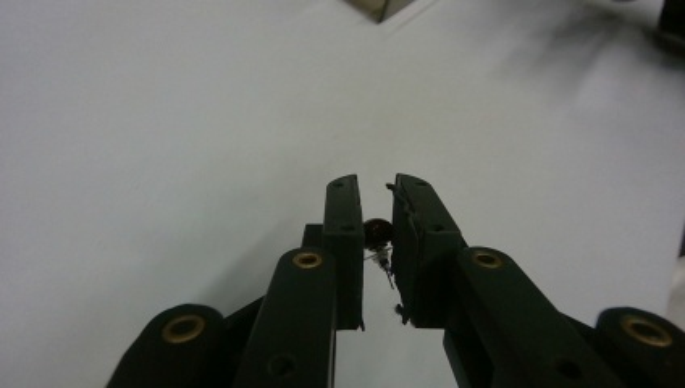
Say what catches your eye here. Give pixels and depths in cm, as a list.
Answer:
- small dark round component [377, 235]: 9.7 cm

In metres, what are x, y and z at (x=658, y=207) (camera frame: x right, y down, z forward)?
(0.193, 0.008, 0.213)

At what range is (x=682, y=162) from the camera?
0.775ft

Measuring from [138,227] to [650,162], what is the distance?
30.8 centimetres

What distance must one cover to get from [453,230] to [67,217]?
0.541 feet

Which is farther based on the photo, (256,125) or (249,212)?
(256,125)

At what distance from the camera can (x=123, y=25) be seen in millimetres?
216

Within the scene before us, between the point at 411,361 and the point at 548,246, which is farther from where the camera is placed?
the point at 548,246

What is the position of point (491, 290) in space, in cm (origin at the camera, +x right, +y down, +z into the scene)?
(2.7, 1.7, 6.3)

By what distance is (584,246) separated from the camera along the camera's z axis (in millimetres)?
191

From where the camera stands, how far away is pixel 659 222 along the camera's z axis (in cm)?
20.8

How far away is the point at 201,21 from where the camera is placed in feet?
0.749

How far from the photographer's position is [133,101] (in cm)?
18.9

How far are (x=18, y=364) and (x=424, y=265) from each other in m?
0.150

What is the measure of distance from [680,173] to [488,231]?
0.515 feet

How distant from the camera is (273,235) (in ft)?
0.540

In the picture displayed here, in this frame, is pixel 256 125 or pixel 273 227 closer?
pixel 273 227

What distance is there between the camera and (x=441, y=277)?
0.254 ft
